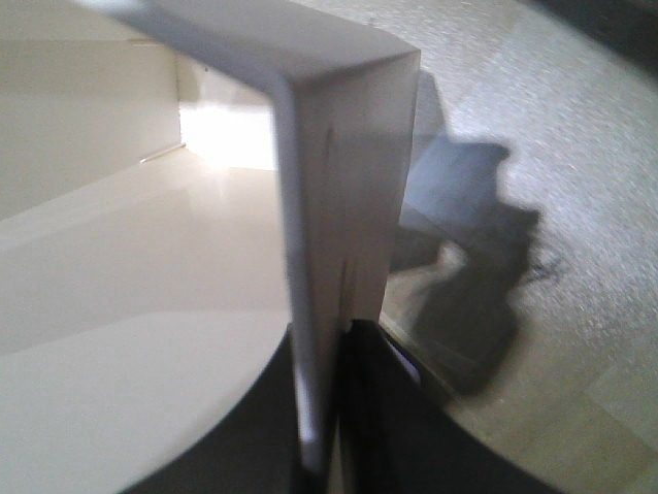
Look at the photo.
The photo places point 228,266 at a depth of 37.5 centimeters.
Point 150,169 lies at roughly 51.7 centimeters from the camera.
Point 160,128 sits 55.0 centimeters from the camera.
